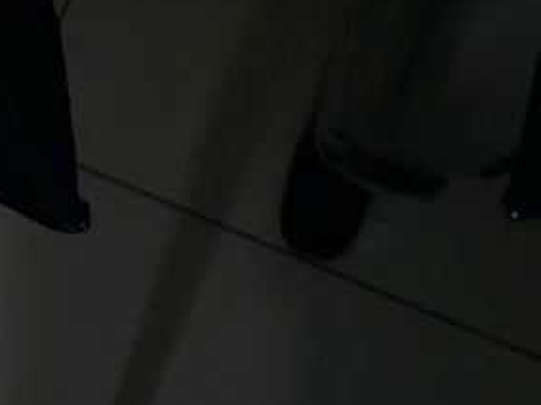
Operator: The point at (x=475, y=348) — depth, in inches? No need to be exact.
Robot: approximately 24 inches
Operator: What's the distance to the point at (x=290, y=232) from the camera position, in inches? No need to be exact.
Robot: approximately 24 inches
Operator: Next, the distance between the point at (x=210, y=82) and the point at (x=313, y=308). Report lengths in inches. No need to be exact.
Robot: approximately 8 inches
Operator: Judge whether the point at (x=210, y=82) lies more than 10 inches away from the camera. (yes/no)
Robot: yes
